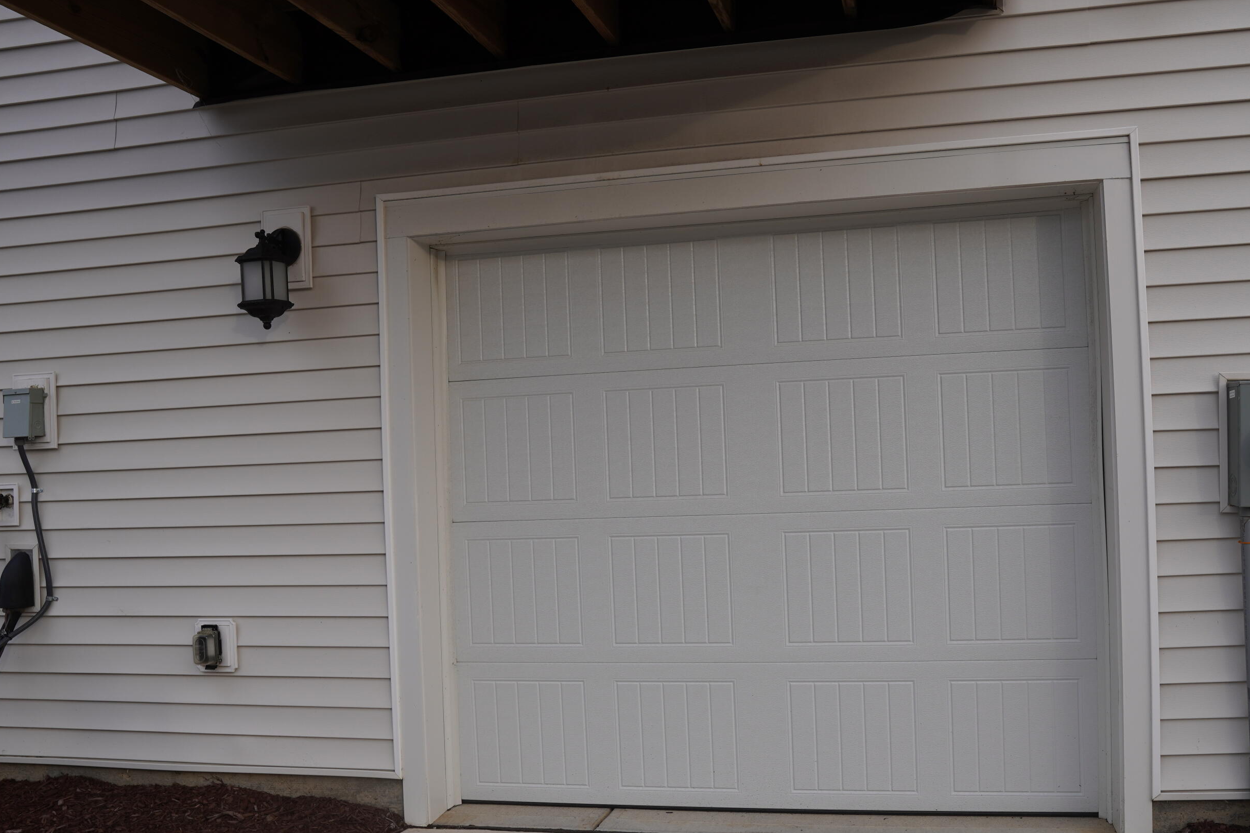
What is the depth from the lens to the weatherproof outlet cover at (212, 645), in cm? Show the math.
Edges: (214, 619), (214, 672)
Real size parallel to the image plane ≈ 20.2 cm
Size in pixels = 672 - 619 = 53 px
Focal length ≈ 1030 px
Distance = focal length × real size / size in pixels = 1030 × 20.2 / 53 = 392.6 cm
